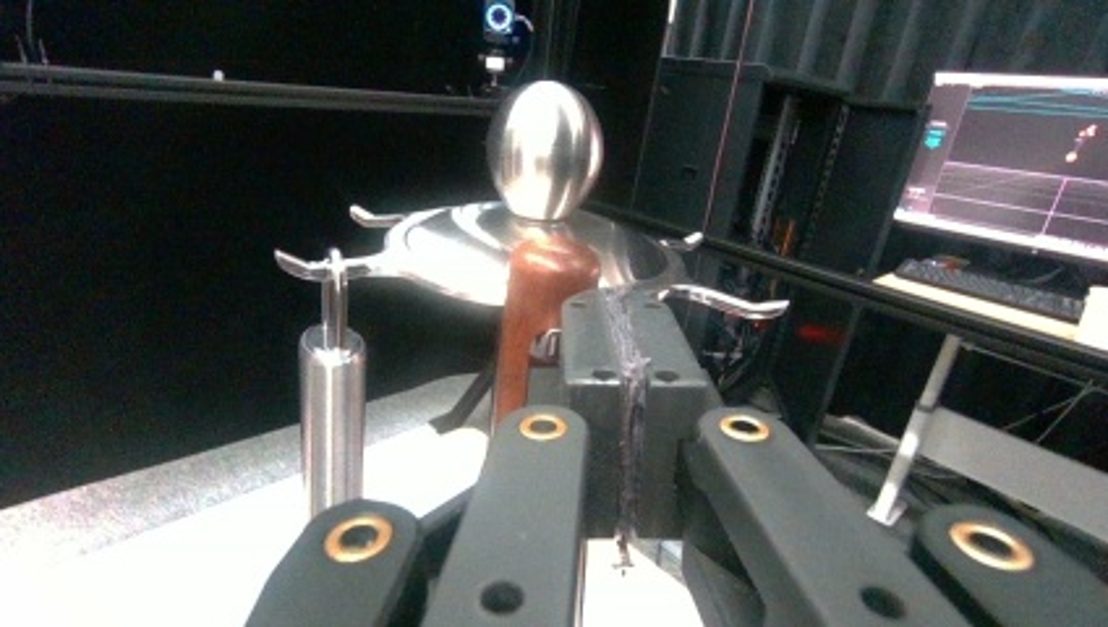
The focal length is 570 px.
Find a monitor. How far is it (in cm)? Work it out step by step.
Position in the image: (1004, 189)
Edges: (1000, 244), (1009, 77)
Apparent size = √((1009 − 1000)² + (244 − 77)²) = 167 px
True size ≈ 36.0 cm
Distance = focal length × true size ÷ apparent size = 570 × 36.0 ÷ 167 = 122.9 cm
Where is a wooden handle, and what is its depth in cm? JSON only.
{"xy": [555, 265], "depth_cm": 12.6}
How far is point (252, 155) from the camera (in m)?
1.199
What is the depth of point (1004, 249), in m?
1.279
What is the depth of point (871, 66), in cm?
182.0
